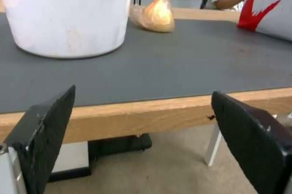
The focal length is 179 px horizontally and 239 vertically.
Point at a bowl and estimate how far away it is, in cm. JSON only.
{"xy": [67, 8], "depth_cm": 22.7}
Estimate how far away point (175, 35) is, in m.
0.414
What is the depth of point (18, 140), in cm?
7.7
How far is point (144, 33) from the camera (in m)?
0.405
